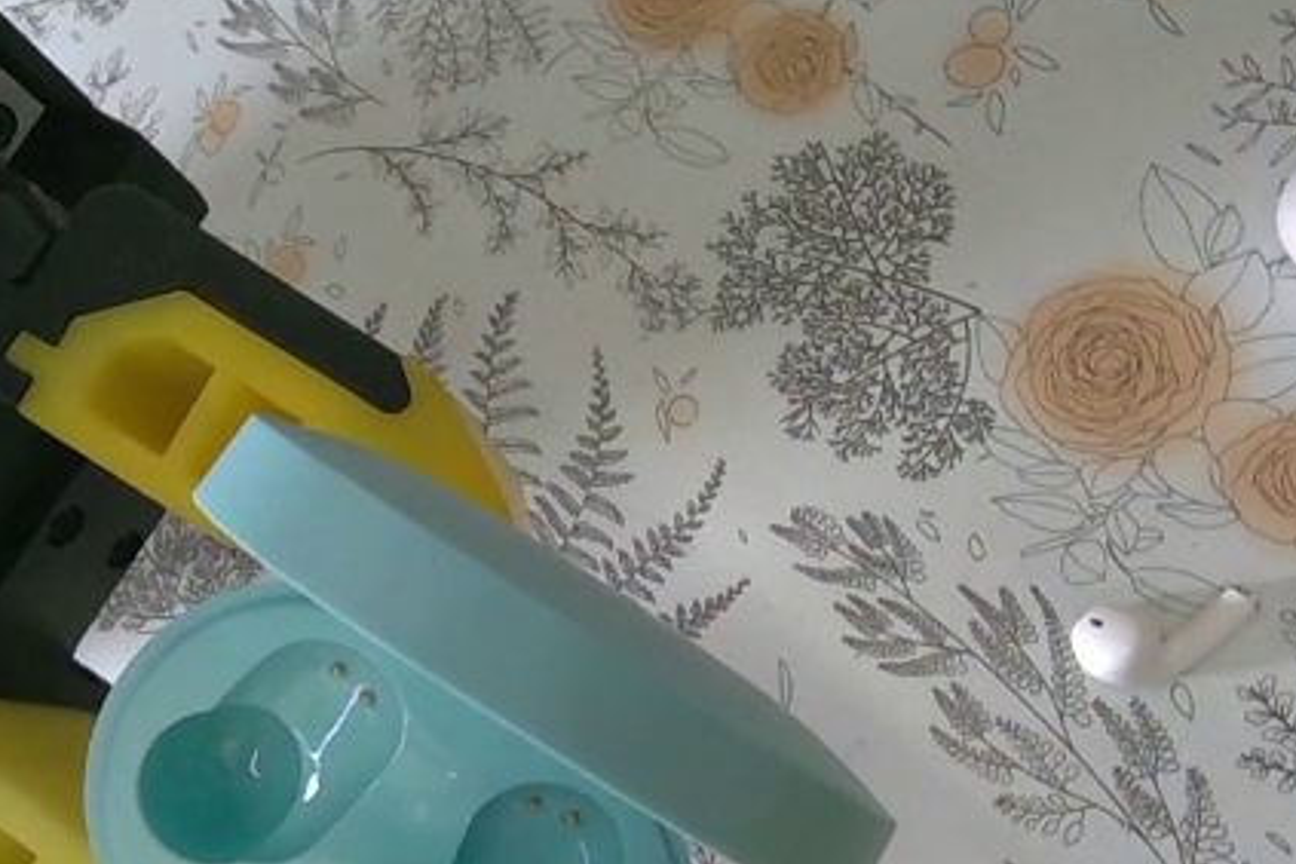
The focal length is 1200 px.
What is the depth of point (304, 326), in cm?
12.0
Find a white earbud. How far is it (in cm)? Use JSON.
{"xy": [1125, 648], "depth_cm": 22.5}
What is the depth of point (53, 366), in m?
0.118
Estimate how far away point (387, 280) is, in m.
0.323
